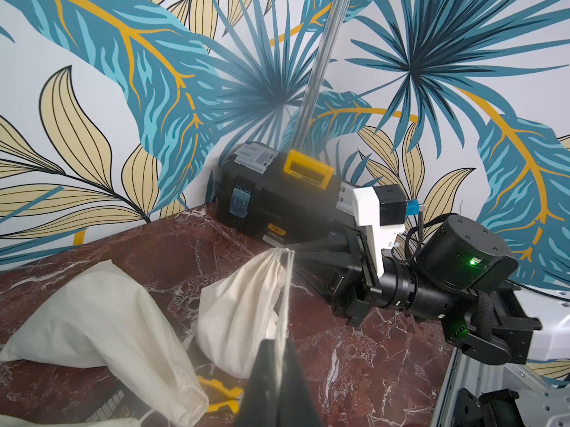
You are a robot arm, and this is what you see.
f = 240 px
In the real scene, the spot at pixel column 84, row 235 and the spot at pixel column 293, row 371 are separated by 628 mm, point to point.
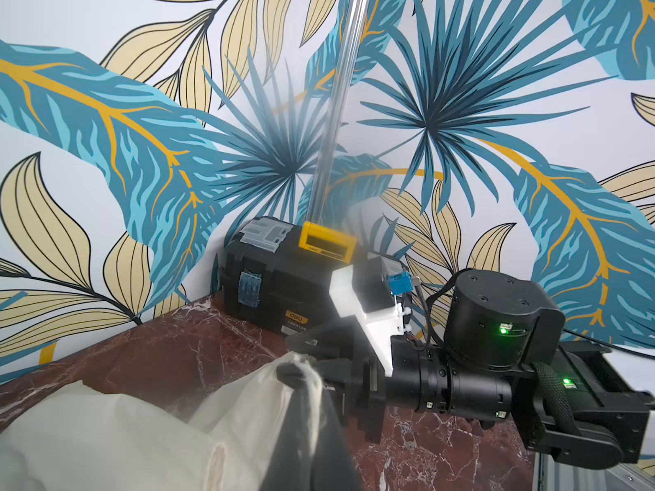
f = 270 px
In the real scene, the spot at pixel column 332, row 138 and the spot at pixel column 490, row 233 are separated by 469 mm, point to point.
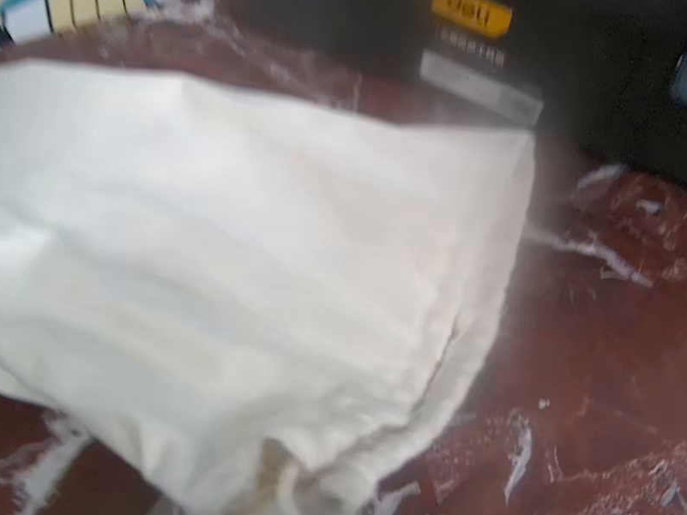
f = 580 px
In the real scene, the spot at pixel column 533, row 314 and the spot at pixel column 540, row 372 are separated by 32 mm, point to point.
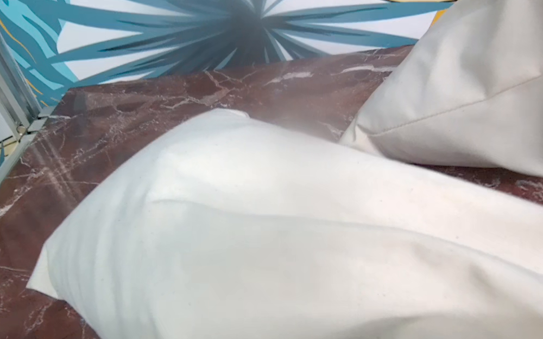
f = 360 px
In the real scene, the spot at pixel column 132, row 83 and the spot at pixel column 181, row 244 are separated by 355 mm, point to point.
